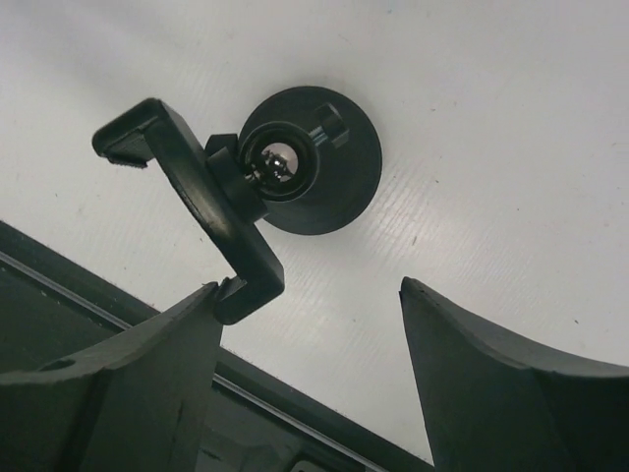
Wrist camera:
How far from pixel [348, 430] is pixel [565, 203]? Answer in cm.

26.6 cm.

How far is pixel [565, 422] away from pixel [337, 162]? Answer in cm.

24.5 cm.

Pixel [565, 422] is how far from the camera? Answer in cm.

5.5 cm.

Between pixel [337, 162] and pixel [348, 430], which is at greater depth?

Pixel [348, 430].

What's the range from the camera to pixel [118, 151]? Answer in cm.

12.0 cm.

